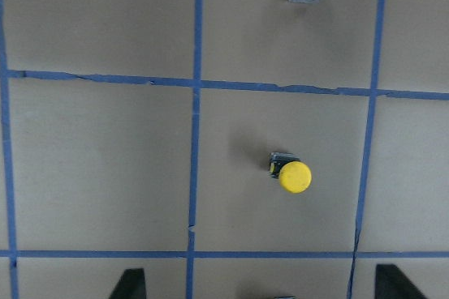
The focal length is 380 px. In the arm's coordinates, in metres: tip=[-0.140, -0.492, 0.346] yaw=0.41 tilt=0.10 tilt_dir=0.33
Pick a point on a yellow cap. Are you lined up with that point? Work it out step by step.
Yellow cap: at (295, 173)
Spot straight below the gripper: (214, 152)
Error right in the image ≈ 0.091 m
Error up in the image ≈ -0.018 m
Image right, in the arm's axes = (cos(yaw), sin(yaw)) = (cos(0.41), sin(0.41)) = (0.917, 0.399)
Image up, in the arm's axes = (-sin(yaw), cos(yaw)) = (-0.399, 0.917)
Move = error right × image right + error up × image up = 0.091 × (0.917, 0.399) + (-0.018) × (-0.399, 0.917) = (0.091, 0.020) m
New position = tip + move = (-0.140, -0.492) + (0.091, 0.020) = (-0.049, -0.472) m
Length of the move = √(0.091² + 0.020²) = 0.093 m
Lined up (within 0.02 m)? 0.093 ≥ 0.02, so no
